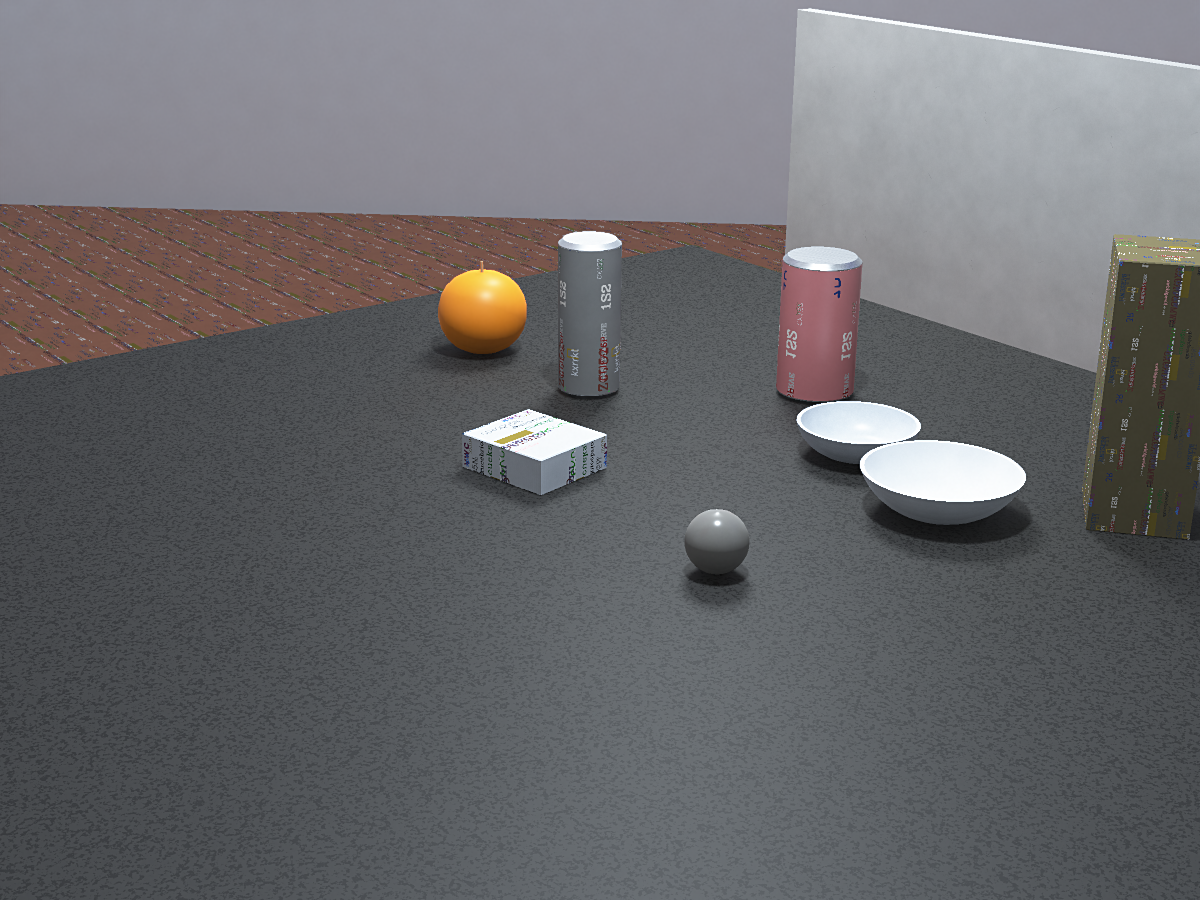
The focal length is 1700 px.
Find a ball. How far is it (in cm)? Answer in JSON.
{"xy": [716, 541], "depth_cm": 109.5}
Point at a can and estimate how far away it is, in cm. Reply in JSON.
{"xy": [818, 324], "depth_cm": 140.1}
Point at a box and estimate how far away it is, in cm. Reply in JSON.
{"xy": [1147, 392], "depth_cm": 114.9}
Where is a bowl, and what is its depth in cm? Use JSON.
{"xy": [854, 428], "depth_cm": 135.3}
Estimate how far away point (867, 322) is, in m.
1.654
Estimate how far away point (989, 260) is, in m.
1.792
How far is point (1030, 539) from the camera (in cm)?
117.8
